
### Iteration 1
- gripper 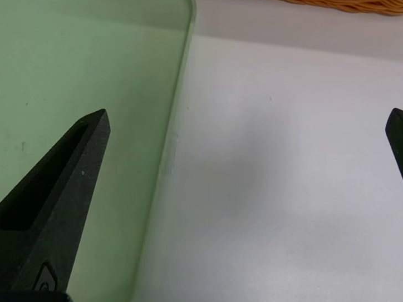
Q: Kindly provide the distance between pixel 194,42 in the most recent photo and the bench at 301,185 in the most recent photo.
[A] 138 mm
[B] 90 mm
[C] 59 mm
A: [A] 138 mm

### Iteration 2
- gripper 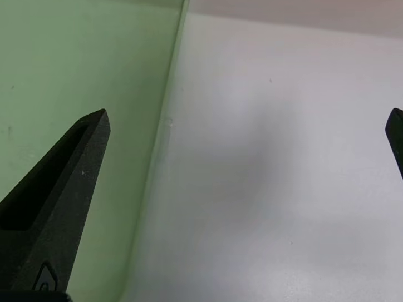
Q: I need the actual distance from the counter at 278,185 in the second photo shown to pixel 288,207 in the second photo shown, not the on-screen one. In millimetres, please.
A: 16 mm
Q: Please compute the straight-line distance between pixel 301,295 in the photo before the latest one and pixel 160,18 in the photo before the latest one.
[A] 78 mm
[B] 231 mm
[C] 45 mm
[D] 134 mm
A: [B] 231 mm
